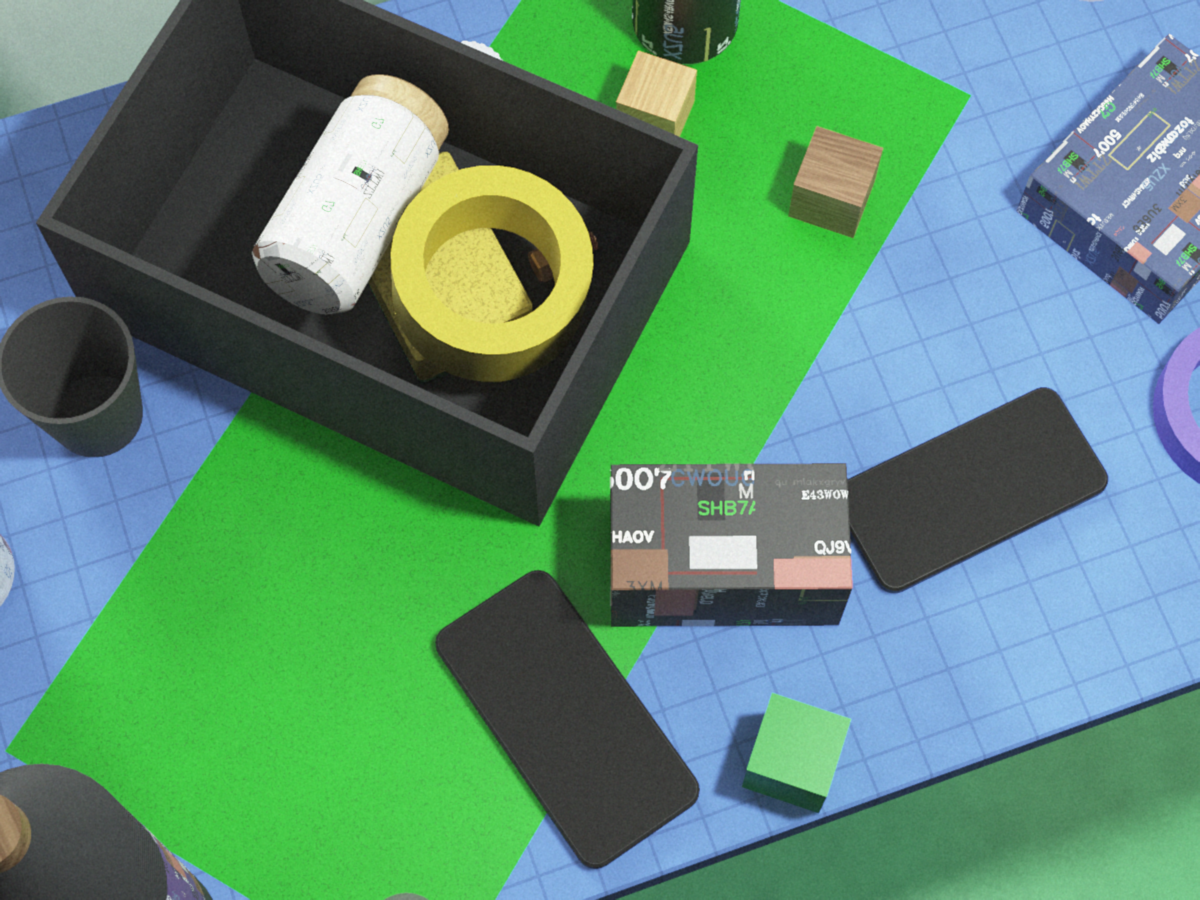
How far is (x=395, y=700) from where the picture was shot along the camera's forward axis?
47.31 inches

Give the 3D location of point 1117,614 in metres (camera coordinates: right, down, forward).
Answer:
(0.290, 0.092, 1.219)

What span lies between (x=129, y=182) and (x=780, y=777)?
1.638 ft

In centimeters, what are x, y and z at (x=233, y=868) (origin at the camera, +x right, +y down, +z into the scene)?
(-19.7, 22.5, 116.9)

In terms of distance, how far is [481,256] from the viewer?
1.25m

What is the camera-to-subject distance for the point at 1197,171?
1.26m

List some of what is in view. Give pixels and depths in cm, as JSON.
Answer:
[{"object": "box", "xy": [1131, 184], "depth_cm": 126.1}]

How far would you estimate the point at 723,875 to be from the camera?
6.541ft

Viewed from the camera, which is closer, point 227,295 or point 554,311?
point 554,311

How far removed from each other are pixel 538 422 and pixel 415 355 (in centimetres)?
12.9

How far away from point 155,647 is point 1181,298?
24.61 inches

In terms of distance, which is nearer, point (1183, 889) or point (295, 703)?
point (295, 703)

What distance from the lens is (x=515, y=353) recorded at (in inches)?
46.71

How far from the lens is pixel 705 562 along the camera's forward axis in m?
1.15

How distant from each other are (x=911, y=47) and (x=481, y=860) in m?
0.56

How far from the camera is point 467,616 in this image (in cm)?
121.0

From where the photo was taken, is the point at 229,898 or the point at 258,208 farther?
the point at 258,208

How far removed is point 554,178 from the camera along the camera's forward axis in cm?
129.5
